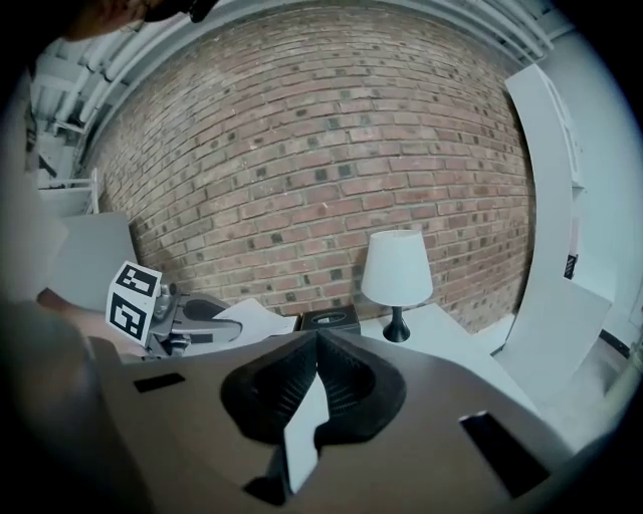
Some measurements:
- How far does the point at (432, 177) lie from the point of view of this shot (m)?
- I'd estimate 0.454m.
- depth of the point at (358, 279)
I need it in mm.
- Maybe 562mm.
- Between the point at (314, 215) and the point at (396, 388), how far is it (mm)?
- Estimated: 502mm.
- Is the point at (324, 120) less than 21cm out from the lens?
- no
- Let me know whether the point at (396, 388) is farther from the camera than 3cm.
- yes
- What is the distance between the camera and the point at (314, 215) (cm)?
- Around 50.6cm.
